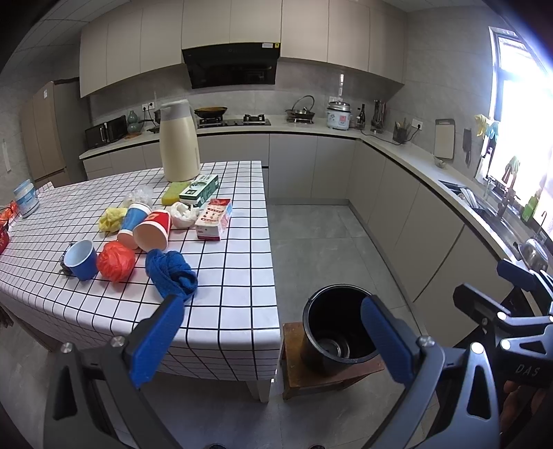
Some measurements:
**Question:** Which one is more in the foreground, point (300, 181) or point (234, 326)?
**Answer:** point (234, 326)

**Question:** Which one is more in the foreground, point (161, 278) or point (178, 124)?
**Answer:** point (161, 278)

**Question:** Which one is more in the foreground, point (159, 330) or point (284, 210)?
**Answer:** point (159, 330)

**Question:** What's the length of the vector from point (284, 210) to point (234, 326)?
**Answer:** 1883 mm

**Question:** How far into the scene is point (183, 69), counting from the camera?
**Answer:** 1577 mm

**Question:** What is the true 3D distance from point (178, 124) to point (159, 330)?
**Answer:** 616 mm

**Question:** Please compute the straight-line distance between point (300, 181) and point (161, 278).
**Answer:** 1877 mm

